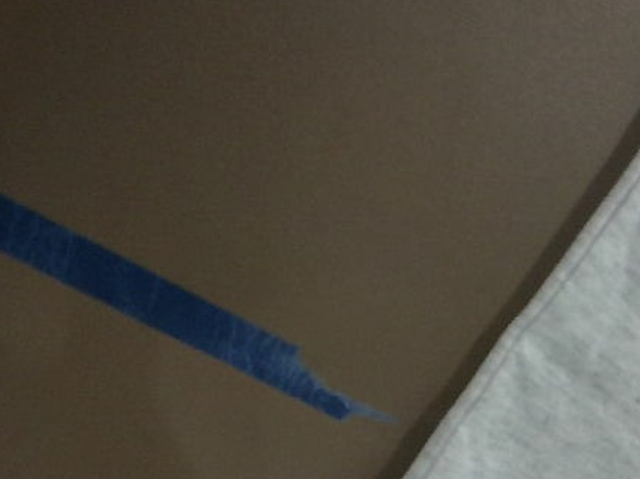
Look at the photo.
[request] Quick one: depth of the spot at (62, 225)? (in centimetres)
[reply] around 14.6 cm
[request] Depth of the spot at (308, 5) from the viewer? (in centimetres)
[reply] around 14.7 cm
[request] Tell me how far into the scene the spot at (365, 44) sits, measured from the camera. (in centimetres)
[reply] around 15.0 cm
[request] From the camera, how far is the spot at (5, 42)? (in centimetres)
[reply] around 14.1 cm
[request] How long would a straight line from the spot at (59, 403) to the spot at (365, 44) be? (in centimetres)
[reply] around 10.0 cm
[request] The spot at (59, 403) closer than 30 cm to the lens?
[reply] yes
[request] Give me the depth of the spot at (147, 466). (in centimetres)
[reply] around 15.5 cm
